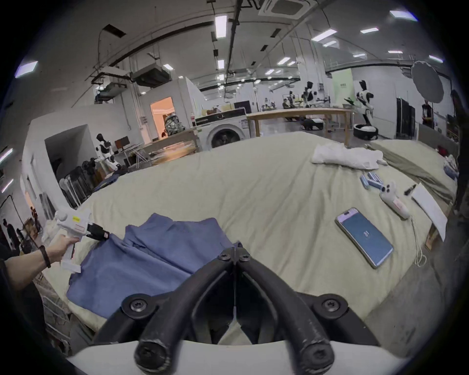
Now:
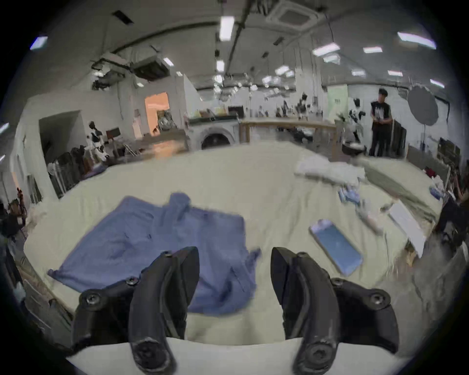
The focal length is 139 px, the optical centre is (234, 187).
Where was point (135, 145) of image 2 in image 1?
[146, 150]
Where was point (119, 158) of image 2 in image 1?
[131, 166]
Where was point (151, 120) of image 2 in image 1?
[159, 125]
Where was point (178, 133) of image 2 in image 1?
[187, 134]
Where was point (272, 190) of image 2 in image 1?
[292, 182]
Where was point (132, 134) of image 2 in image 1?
[141, 141]
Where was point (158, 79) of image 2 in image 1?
[160, 85]
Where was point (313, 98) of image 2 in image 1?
[318, 84]
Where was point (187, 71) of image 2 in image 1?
[189, 73]
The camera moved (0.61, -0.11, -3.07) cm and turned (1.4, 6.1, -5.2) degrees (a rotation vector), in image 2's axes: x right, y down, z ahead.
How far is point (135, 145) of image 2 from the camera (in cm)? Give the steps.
In image 1: (146, 150)
Lens distortion: too large to triangulate
Estimated depth ≈ 153.1 cm
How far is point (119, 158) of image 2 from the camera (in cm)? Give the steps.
In image 1: (131, 166)
Lens distortion: too large to triangulate
Estimated depth ≈ 409.3 cm
